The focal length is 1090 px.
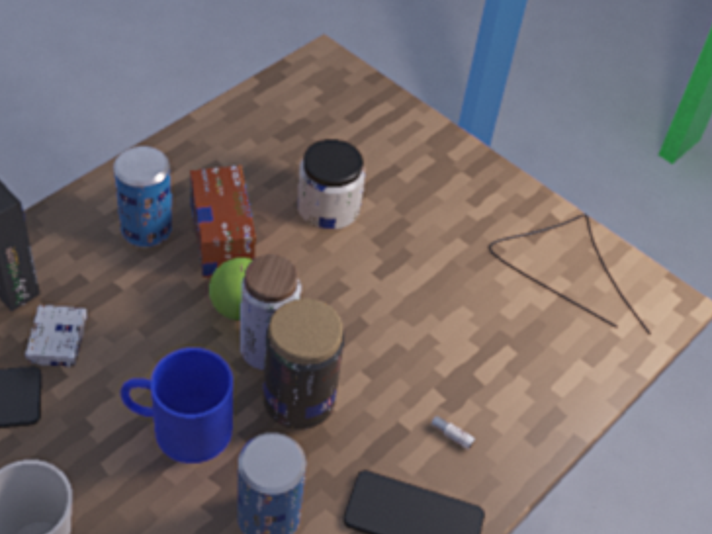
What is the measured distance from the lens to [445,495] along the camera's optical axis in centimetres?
119.5

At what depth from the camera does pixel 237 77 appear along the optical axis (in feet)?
9.061

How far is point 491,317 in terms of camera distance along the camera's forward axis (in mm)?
1362

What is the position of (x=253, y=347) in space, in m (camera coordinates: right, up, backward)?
(-0.117, -0.091, -1.248)

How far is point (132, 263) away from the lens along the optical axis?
1364 millimetres

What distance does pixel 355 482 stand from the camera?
1.196 metres

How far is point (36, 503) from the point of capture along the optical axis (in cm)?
111.5

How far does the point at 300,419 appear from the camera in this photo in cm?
121.5

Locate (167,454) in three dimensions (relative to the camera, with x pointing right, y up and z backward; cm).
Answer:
(-20.7, -20.5, -120.1)

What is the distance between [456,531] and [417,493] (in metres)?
0.057

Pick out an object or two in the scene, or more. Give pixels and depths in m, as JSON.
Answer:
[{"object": "jar", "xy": [331, 184], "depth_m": 1.360}, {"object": "box", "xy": [55, 337], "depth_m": 1.260}, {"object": "cup", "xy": [28, 515], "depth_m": 1.124}]

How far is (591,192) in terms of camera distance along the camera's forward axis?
8.579ft

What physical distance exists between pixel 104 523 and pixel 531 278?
0.605 metres
